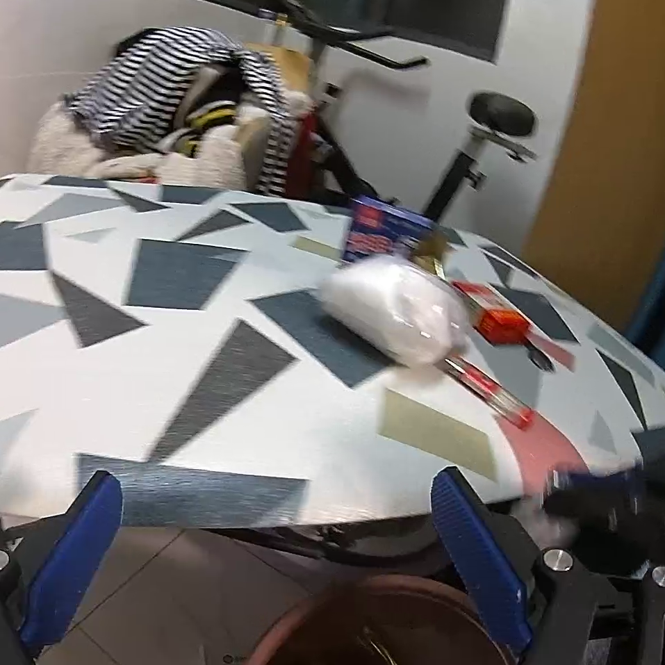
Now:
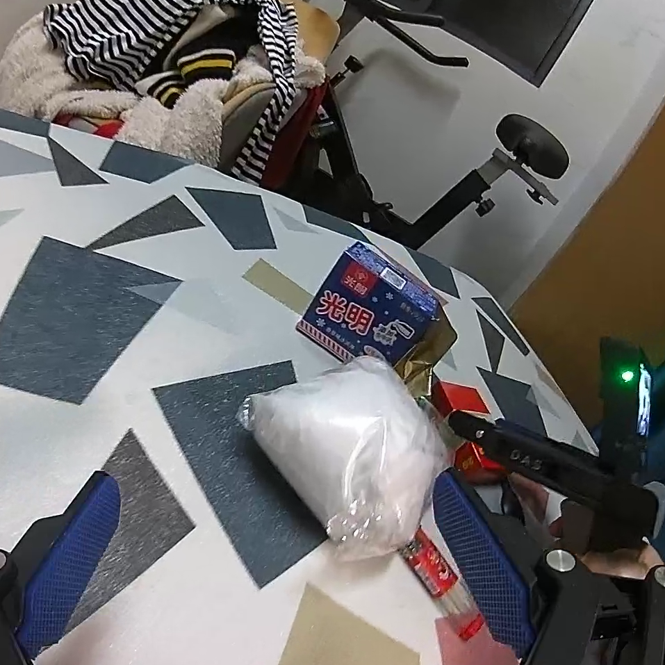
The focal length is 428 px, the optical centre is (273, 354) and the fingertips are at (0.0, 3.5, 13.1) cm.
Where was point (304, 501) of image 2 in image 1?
[369, 341]
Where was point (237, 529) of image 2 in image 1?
[327, 360]
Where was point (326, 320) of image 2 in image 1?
[357, 254]
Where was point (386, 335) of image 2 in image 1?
[399, 248]
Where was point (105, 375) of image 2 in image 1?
[211, 296]
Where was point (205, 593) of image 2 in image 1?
[313, 394]
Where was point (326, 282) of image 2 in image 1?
[349, 226]
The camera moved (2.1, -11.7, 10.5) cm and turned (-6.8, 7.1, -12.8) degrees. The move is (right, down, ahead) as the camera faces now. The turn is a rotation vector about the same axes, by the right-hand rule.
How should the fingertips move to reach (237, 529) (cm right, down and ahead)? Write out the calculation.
In image 1: (327, 360)
Lens distortion: small
With the camera's turn undone = (327, 360) rotated by (6.8, -7.1, 12.8) degrees = (277, 315)
Parallax in y = 315 − 529 = -214 px
Pixels from centre = 315 − 354 = -39 px
Depth = (focal length × move down − pixels from centre × move ahead) / parallax = (428 × (-11.7) − (-39) × 10.5) / (-214) = (-5007.6 − (-409.5)) / (-214) = -4598.1 / (-214) = 21.5 cm
Right of the camera ≈ -1.9 cm
Down from the camera ≈ 9.4 cm
Offset = (right, down, depth) − fingertips = (-1.9, 9.4, 21.5) − (0.0, 3.5, 13.1) = (-1.9, 5.9, 8.4) cm
Between the fingers? no
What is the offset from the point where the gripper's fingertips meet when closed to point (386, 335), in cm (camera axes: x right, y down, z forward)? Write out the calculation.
In image 1: (399, 248)
Lens distortion: small
With the camera's turn undone = (399, 248) rotated by (6.8, -7.1, 12.8) degrees = (372, 222)
Parallax in y = 222 − 335 = -113 px
Pixels from centre = 222 − 354 = -132 px
Depth = (focal length × move down − pixels from centre × move ahead) / parallax = (428 × (-11.7) − (-132) × 10.5) / (-113) = (-5007.6 − (-1386)) / (-113) = -3621.6 / (-113) = 32.0 cm
Right of the camera ≈ 8.6 cm
Down from the camera ≈ -1.5 cm
Offset = (right, down, depth) − fingertips = (8.6, -1.5, 32.0) − (0.0, 3.5, 13.1) = (8.6, -5.0, 18.9) cm
Between the fingers? no
